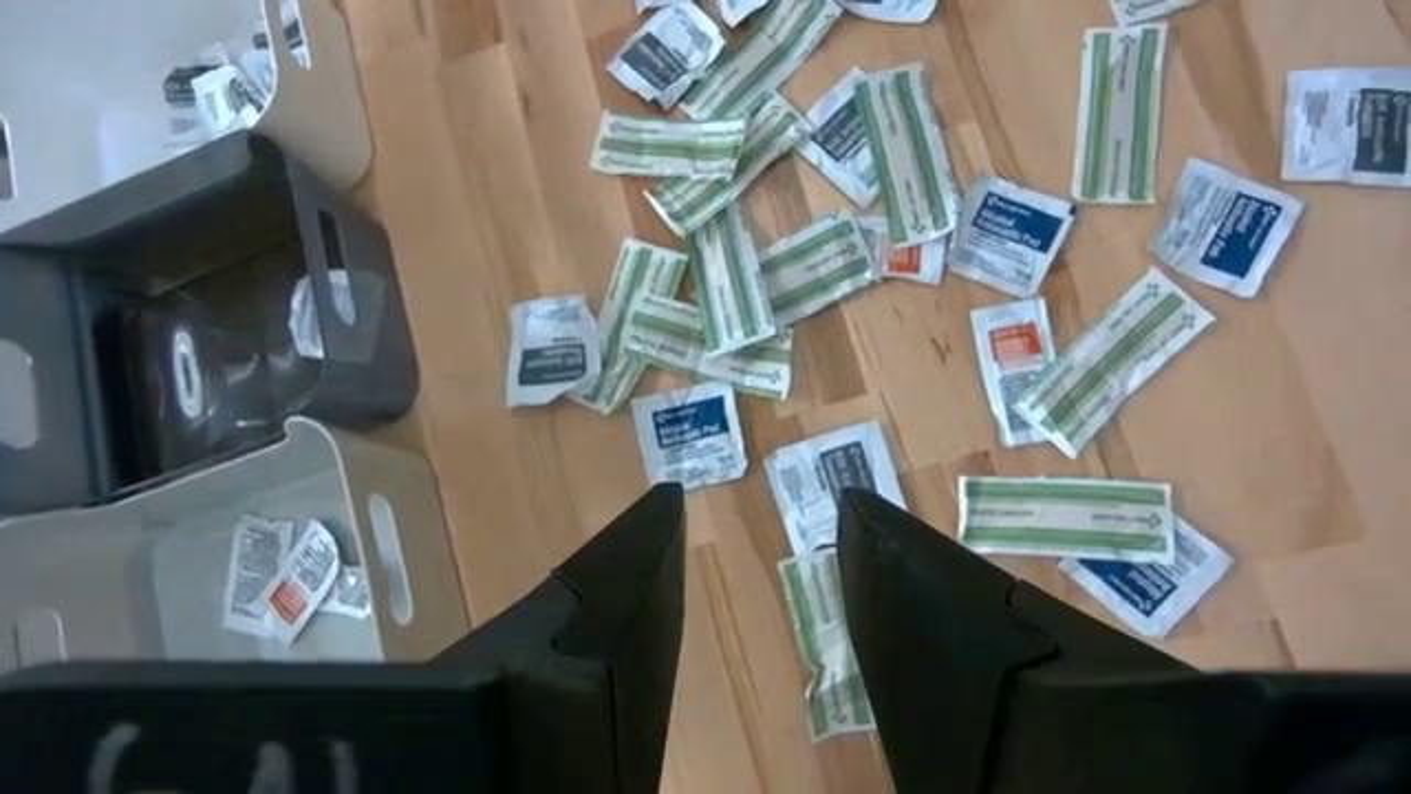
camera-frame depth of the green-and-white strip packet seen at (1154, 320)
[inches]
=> 12.3
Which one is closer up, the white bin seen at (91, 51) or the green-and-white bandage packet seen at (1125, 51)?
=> green-and-white bandage packet
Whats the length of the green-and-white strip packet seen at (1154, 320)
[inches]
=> 3.4
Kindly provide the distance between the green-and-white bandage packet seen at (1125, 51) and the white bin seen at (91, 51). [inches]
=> 21.9
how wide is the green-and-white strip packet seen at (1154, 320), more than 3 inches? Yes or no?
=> no
